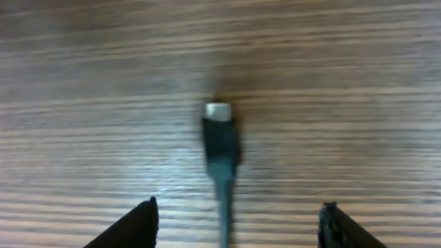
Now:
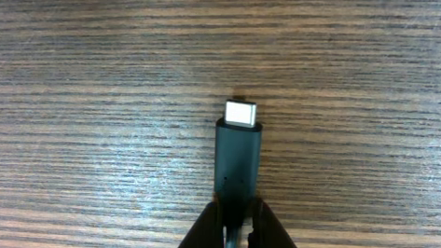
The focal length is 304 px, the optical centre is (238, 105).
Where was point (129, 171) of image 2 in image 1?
[146, 160]
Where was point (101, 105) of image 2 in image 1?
[123, 110]
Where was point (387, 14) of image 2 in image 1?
[330, 30]
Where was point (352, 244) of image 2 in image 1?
hidden
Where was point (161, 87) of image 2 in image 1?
[168, 94]
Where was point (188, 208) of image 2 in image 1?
[194, 189]
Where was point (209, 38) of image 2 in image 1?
[201, 56]
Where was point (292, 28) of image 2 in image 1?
[261, 45]
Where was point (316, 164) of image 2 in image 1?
[290, 148]
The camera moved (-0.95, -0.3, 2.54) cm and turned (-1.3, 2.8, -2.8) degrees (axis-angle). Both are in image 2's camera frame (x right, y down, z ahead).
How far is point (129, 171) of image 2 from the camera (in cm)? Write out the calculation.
In image 1: (146, 160)
Lens distortion: small
Without the rotation = (146, 160) rotated by (1.3, -2.8, 2.8) degrees = (127, 149)
Parallax in y = 149 - 171 = -22 px
Pixels from centre = 149 - 105 = 44 px
Depth = (focal length × move down - pixels from centre × move ahead) / parallax = (304 × (-0.3) - 44 × 2.54) / (-22) = (-91.2 - 111.76) / (-22) = -202.96 / (-22) = 9.2 cm
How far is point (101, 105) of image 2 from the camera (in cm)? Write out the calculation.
In image 1: (123, 110)
Lens distortion: small
Without the rotation = (123, 110) rotated by (1.3, -2.8, 2.8) degrees = (106, 97)
Parallax in y = 97 - 105 = -8 px, too small to triangulate
Estimated depth ≈ 8.7 cm
